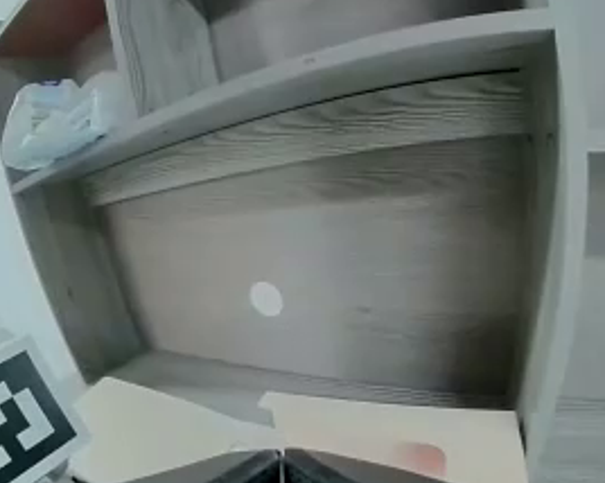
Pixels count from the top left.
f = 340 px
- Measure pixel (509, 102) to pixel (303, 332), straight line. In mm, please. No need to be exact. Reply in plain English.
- Measured in 3D, the distance from pixel (509, 102) to pixel (303, 332) is 334 mm.
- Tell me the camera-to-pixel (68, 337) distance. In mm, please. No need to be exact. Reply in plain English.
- In camera coordinates, pixel (68, 337) has a depth of 460 mm.
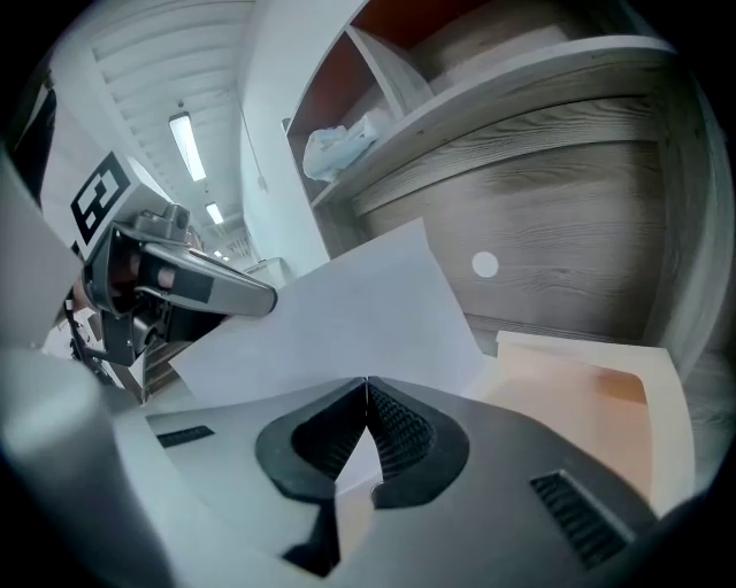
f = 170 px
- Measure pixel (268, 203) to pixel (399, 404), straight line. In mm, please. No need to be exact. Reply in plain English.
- Measured in 3D, the distance from pixel (268, 203) to pixel (399, 404) is 1663 mm.
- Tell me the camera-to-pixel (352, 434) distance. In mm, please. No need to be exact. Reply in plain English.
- In camera coordinates, pixel (352, 434) has a depth of 89 mm.
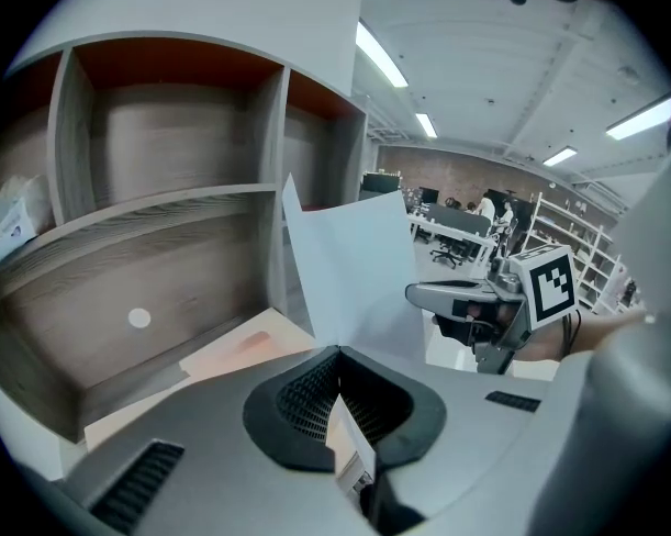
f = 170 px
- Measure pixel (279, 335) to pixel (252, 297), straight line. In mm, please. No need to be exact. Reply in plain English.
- Measured in 3D, the distance from pixel (279, 335) to pixel (252, 297) is 179 mm.
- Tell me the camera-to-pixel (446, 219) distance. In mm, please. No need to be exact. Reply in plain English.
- In camera coordinates, pixel (446, 219) has a depth of 1943 mm.
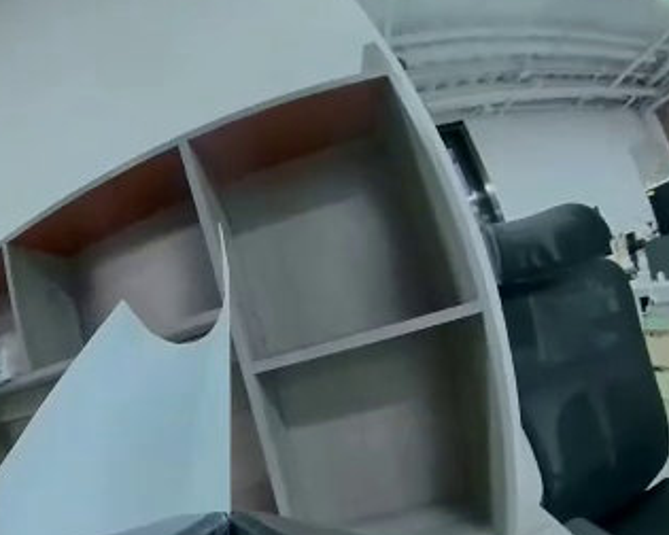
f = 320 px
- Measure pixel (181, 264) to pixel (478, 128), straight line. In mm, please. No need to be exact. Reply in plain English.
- Measured in 3D, the distance from pixel (181, 264) to pixel (478, 128) is 3305 mm.
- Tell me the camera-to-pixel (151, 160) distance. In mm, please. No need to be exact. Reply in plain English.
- In camera coordinates, pixel (151, 160) has a depth of 350 mm.
